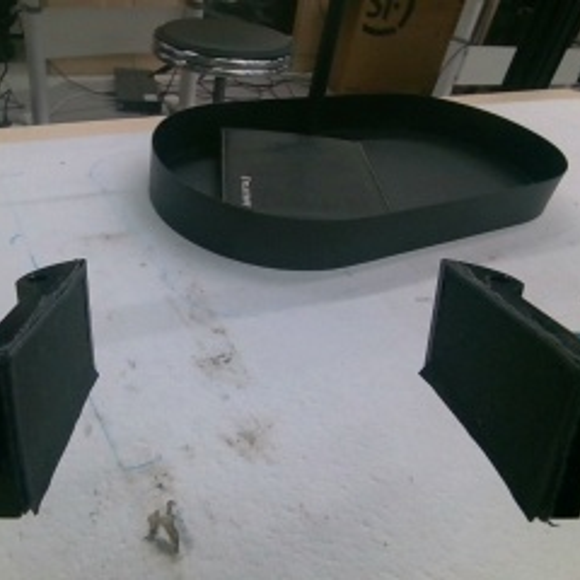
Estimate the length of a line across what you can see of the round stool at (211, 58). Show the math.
Real span ≈ 28.1 cm
Opposite edges: (159, 55), (289, 64)
Span in pixels = √((289 − 159)² + (64 − 55)²) = 130 px
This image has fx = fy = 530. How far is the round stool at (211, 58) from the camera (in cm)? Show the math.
Distance from the camera = focal length × real span / span in pixels = 530 × 28.1 / 130 = 114.6 cm
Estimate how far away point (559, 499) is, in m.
0.074
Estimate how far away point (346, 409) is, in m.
0.199
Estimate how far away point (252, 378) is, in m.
0.207
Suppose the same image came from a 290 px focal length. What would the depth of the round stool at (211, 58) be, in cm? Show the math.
Distance from the camera = focal length × real span / span in pixels = 290 × 28.1 / 130 = 62.7 cm
